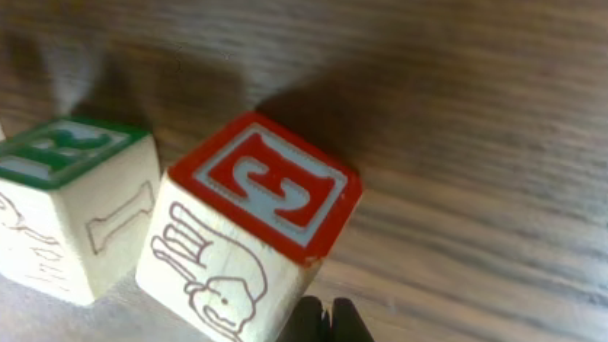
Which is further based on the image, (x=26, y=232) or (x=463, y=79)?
(x=26, y=232)

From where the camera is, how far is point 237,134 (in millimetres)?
96

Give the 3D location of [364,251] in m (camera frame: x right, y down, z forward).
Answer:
(0.014, 0.018, 0.107)

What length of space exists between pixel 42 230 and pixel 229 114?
45 millimetres

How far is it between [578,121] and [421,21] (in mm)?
31

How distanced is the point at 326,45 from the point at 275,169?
0.026 m

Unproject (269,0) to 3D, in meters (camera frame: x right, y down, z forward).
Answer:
(-0.006, -0.032, 0.088)

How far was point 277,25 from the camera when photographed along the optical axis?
0.294ft

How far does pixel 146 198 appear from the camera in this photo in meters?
0.118

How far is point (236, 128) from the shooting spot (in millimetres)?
97

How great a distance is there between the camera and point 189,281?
3.72 inches

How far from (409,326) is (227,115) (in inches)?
2.56

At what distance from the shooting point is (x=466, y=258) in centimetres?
9.7

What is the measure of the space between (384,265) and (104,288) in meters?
0.064

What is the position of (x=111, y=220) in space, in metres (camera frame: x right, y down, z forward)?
(-0.043, 0.011, 0.108)

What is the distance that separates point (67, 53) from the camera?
4.55 inches

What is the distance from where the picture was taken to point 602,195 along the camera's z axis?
8.0 centimetres

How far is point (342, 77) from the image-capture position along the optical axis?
0.089 meters

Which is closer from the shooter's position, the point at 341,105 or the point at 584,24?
the point at 584,24
